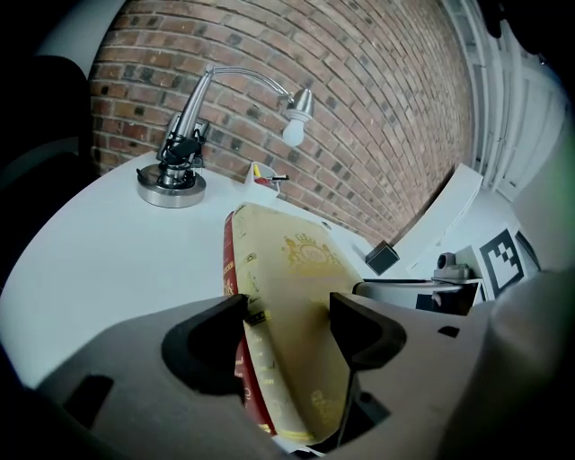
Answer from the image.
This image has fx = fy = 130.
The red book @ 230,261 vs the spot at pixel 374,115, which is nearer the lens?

the red book @ 230,261

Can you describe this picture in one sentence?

A gripper with black fingertips reaches around books standing on a white table, with a silver lamp and a brick wall behind them.

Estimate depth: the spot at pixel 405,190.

28.8 inches

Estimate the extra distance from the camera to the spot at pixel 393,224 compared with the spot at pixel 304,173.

18.5 inches

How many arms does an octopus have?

An octopus has eight arms.

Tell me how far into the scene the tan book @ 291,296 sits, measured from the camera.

3.6 inches

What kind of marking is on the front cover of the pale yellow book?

A gold crest-like emblem

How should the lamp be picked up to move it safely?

By its heavy base, keeping the bulb clear

